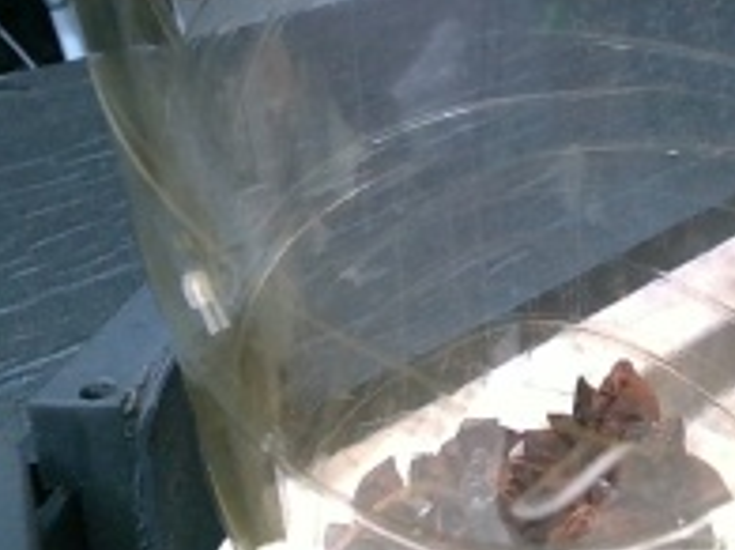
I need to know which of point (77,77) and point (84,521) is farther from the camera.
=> Point (77,77) is the farther one.
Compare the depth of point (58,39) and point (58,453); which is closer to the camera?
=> It looks like point (58,453) is nearer.
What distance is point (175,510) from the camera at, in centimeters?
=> Looks like 8.1 cm.
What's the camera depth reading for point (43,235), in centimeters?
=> About 20.5 cm.
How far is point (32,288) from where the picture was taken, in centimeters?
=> The camera is 18.8 cm from point (32,288).
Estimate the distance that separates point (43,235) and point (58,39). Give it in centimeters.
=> 201.9 cm or so.
